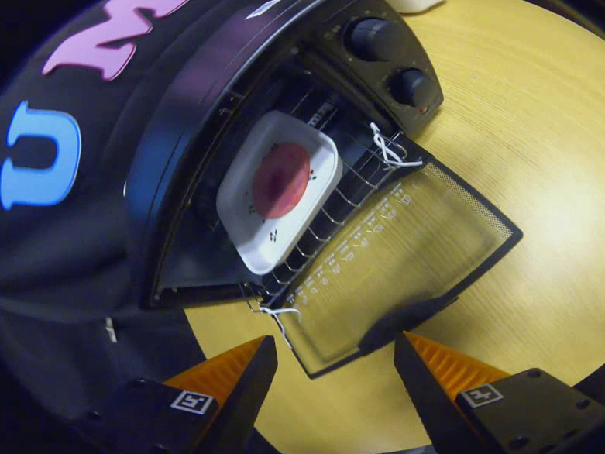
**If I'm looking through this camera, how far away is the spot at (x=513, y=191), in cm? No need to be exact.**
Around 17 centimeters

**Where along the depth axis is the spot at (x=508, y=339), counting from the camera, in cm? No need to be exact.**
Around 16 centimeters

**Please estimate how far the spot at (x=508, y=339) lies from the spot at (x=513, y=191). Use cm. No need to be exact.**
Around 16 centimeters

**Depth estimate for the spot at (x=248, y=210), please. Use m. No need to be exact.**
Around 0.27 meters

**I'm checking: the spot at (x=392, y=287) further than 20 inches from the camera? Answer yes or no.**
No

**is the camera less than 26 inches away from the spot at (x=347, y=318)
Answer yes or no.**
Yes

